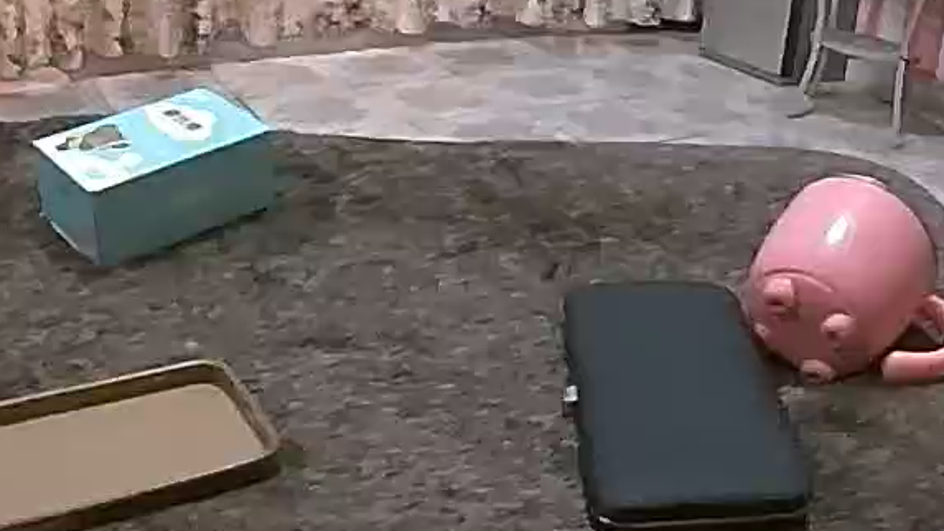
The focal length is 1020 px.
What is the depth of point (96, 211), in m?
0.456
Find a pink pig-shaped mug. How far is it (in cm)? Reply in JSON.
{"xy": [847, 300], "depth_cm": 40.8}
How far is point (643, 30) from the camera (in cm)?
314.6
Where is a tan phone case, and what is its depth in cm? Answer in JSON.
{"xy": [73, 454], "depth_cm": 34.9}
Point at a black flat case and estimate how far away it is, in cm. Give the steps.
Position in the image: (679, 408)
Edge pixels: (573, 417), (781, 397)
Apparent size = √((781 - 573)² + (417 - 397)²) = 209 px
True size ≈ 8.2 cm
Distance = focal length · true size / apparent size = 1020 · 8.2 / 209 = 40.0 cm
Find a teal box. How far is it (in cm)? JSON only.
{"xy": [155, 173], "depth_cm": 47.3}
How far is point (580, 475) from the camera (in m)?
0.363
